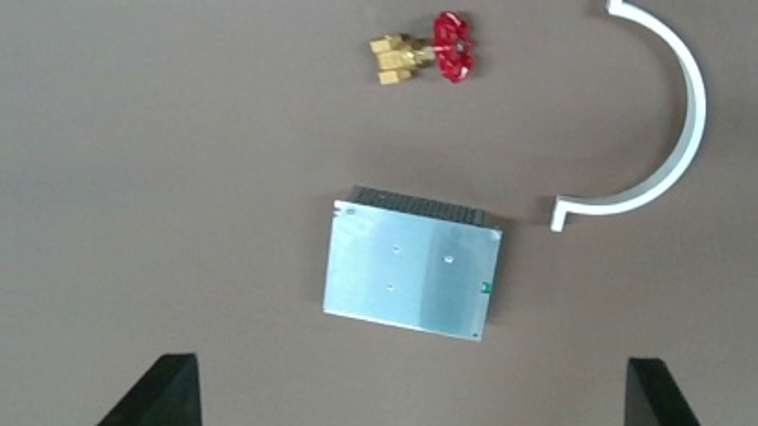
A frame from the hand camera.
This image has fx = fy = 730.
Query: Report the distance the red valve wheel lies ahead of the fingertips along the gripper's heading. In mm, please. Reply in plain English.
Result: It's 359 mm.
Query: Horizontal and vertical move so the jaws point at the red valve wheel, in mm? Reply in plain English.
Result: Correction is 3 mm right and 96 mm up.
